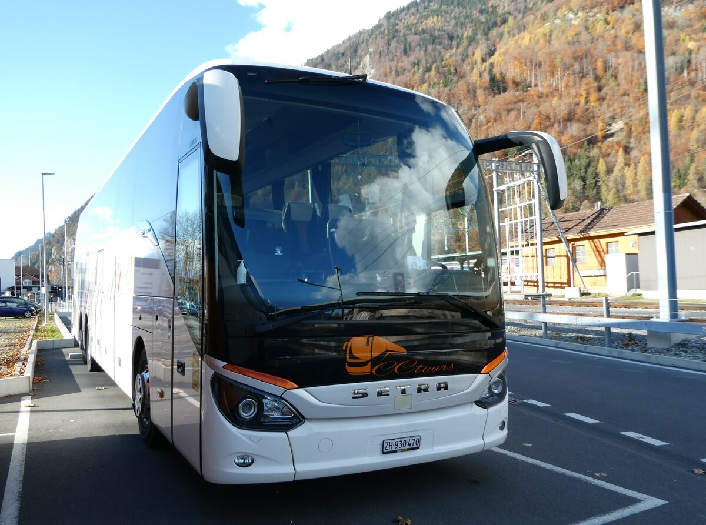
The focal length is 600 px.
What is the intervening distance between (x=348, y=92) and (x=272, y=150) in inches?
34.5

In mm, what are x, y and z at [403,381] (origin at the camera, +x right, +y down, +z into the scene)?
(348, 827, 4160)

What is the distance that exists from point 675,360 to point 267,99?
9.33 meters

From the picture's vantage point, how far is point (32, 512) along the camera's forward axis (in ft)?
14.5

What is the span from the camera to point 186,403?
4430 mm

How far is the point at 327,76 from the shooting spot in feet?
15.0

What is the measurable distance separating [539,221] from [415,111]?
110 ft

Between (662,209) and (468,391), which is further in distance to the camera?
(662,209)

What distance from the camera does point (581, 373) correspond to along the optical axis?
32.3 ft

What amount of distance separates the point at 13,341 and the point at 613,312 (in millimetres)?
21766

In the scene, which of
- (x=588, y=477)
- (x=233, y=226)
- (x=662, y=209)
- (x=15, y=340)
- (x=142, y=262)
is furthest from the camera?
(x=15, y=340)

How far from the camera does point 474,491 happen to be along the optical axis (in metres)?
4.61

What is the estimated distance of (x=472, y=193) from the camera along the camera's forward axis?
4941 millimetres

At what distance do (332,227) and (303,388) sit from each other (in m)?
1.14

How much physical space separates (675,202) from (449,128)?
40234 millimetres

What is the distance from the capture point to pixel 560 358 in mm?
11570

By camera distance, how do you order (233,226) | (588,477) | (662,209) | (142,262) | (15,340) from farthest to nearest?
(15,340) > (662,209) > (142,262) > (588,477) > (233,226)

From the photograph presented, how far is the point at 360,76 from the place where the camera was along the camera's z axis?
464 centimetres

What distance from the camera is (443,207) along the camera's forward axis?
4762 millimetres

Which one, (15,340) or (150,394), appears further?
(15,340)

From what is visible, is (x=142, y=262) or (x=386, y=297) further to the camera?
(x=142, y=262)

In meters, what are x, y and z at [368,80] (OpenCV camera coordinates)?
(0.13, -1.47, 4.85)

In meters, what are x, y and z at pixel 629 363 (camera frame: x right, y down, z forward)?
(4.98, 1.83, 10.84)
